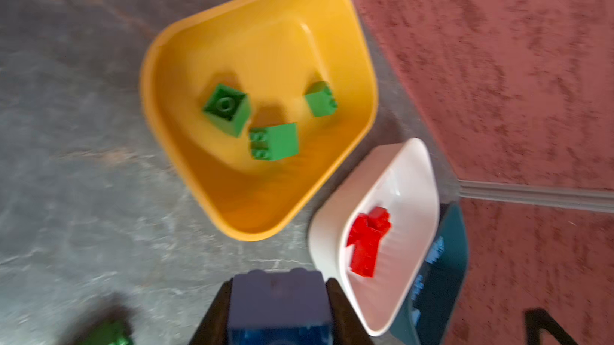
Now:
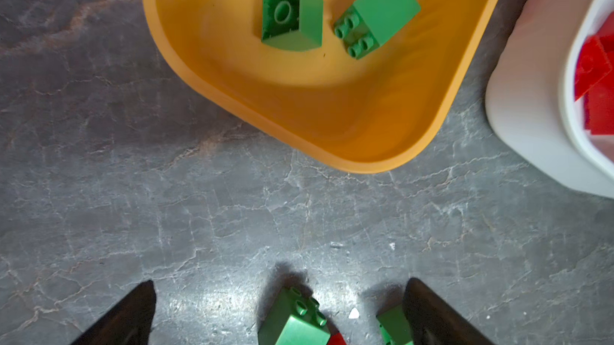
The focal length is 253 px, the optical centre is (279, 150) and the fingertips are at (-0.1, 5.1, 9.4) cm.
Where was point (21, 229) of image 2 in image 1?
out of view
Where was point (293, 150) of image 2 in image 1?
[182, 198]
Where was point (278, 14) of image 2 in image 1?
[222, 103]
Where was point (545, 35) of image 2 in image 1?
[345, 201]
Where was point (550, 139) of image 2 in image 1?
[331, 264]
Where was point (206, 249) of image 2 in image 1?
[48, 252]
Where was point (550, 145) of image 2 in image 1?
[330, 268]
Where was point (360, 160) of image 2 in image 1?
[230, 226]
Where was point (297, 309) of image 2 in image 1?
[118, 341]
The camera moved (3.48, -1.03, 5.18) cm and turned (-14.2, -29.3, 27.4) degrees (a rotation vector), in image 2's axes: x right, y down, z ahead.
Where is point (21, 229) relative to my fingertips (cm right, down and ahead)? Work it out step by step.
In image 1: out of view, so can't triangulate
Depth by eye ~ 16.5 cm
Right of the camera ~ -16.9 cm
Down from the camera ~ 4.8 cm
Offset = (right, down, depth) - fingertips = (-16.9, 4.8, 16.5) - (-0.1, 5.1, 9.4) = (-16.8, -0.3, 7.1) cm
Is that point where the fingertips would close? no
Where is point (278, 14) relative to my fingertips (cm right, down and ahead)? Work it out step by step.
In image 1: (222, 103)
Lens distortion: small
With the camera's turn undone = (222, 103) rotated by (14.2, 29.3, -27.4) degrees = (318, 38)
Disparity in x = 318 - 278 = 40 px
Pixels from centre = 318 - 279 = 39 px
Depth = (focal length * move right - pixels from centre * move ahead) / disparity = (253 * 3.48 - 39 * 5.18) / 40 = (880.44 - 202.02) / 40 = 678.42 / 40 = 17.0 cm
Right of the camera ~ -0.1 cm
Down from the camera ~ -8.6 cm
Offset = (right, down, depth) - fingertips = (-0.1, -8.6, 17.0) - (-0.1, 5.1, 9.4) = (0.0, -13.7, 7.6) cm
Is that point where the fingertips would close? no
